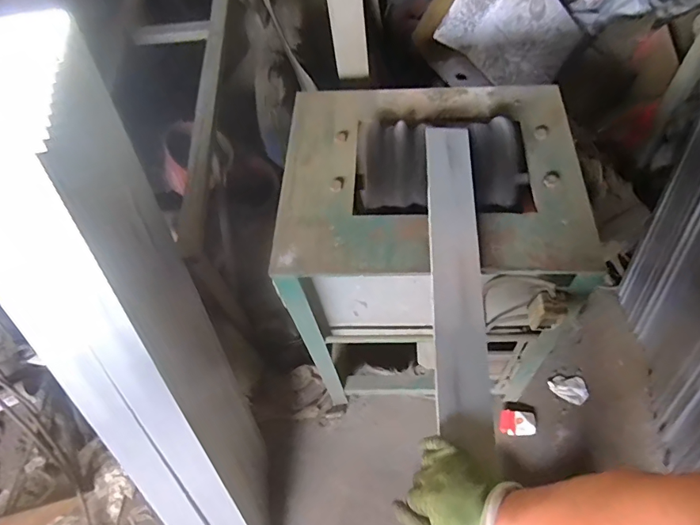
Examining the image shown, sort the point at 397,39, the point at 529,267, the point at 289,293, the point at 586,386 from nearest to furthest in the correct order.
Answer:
the point at 529,267, the point at 289,293, the point at 586,386, the point at 397,39

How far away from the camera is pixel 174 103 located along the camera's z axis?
1420 mm

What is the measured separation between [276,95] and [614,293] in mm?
1310

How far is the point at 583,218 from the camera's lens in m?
0.81

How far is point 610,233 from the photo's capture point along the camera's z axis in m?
1.34

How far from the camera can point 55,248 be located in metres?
0.67

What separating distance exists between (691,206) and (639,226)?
0.19 metres

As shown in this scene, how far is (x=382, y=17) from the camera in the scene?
2.04m

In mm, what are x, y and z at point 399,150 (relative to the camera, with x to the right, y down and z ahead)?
(99, -215, 897)

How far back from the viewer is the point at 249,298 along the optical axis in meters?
1.29

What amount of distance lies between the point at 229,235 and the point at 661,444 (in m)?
1.36

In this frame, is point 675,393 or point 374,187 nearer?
point 374,187

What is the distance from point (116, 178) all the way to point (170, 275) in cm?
22.4

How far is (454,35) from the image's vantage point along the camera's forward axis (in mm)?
1549

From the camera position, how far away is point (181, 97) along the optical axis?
4.706ft

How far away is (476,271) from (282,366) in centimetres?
86.3

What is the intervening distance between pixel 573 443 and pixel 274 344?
0.89 metres

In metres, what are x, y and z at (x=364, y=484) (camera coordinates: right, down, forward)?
(0.045, 0.655, 1.313)

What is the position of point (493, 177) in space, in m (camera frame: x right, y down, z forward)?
(0.267, -0.155, 0.838)

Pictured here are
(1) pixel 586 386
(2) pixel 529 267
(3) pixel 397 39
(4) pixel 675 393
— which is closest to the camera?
(2) pixel 529 267

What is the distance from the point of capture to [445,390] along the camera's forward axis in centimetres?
64.7

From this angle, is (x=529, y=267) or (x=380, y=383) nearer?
(x=529, y=267)
